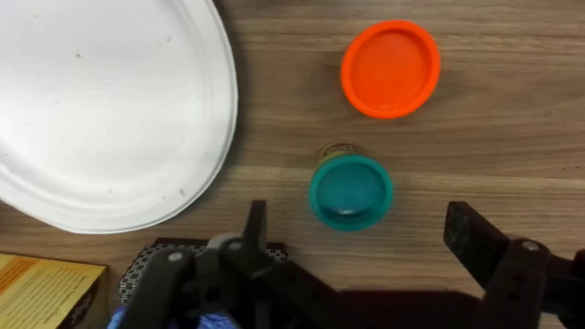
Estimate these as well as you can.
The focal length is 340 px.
Between the green tub at <351, 192> and the surface at <89, 115>, the object deeper in the scene is the surface at <89, 115>.
From the viewpoint of this photo, the surface at <530, 252> is eleven centimetres away.
The distance between the camera and the surface at <221, 158> comes out to twenty-four centimetres.
From the look of it, the surface at <78, 30> is twenty-two centimetres from the camera.
